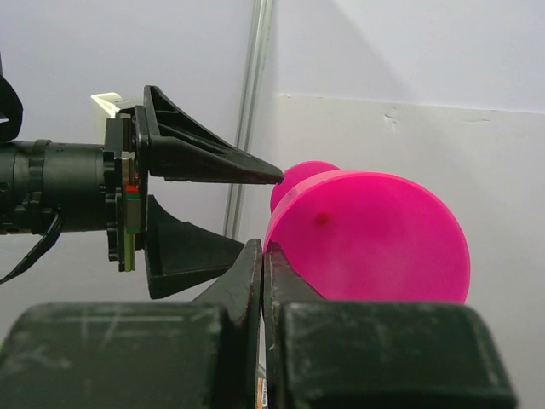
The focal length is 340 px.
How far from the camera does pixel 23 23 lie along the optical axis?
0.511m

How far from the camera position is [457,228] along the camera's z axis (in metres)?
0.127

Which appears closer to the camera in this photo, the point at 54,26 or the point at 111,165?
the point at 111,165

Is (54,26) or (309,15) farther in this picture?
(309,15)

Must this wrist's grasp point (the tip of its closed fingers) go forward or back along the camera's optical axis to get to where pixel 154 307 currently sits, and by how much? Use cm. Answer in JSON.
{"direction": "back", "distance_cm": 11.5}

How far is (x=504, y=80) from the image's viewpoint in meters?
0.394

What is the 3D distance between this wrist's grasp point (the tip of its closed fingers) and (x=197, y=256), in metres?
0.095

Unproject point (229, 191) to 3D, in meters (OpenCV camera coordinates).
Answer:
(-0.093, -0.041, 0.811)

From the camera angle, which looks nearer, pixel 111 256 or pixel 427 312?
pixel 427 312

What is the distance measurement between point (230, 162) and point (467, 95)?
385 mm

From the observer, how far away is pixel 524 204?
378mm

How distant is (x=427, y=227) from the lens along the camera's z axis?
137mm

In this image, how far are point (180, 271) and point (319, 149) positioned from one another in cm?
46.2

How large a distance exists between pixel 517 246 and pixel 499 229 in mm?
26

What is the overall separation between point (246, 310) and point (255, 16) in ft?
2.573

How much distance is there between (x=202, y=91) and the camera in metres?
0.708

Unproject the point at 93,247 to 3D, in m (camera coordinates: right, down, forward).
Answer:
(-0.350, 0.078, 0.665)

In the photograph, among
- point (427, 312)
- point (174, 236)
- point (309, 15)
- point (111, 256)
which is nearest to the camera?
point (427, 312)

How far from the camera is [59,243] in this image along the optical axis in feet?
2.055

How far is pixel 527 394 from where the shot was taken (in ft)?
1.238

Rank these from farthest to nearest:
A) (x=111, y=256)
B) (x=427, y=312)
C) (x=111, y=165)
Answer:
(x=111, y=256) > (x=111, y=165) > (x=427, y=312)

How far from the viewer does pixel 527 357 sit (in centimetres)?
37.7

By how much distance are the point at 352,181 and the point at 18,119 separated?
194 mm

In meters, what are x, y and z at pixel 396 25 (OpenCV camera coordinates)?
(0.195, -0.277, 0.504)

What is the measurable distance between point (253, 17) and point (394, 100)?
401 mm

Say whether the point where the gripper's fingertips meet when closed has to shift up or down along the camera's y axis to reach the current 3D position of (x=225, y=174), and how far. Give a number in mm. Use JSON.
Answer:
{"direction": "up", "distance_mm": 37}

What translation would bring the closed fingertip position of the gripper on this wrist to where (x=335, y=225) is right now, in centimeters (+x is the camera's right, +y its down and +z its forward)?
(3.5, -1.0, 1.0)
